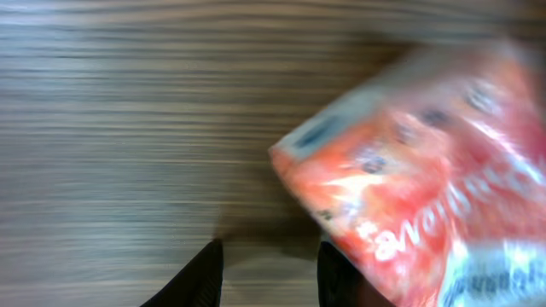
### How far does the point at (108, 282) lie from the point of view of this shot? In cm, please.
Roughly 9.7 cm

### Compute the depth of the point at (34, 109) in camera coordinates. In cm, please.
Roughly 7.4 cm

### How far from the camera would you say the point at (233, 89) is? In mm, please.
Roughly 77 mm

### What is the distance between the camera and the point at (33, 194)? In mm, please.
Roughly 83 mm

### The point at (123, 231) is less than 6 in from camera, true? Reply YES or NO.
YES

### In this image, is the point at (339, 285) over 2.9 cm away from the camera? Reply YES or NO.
YES

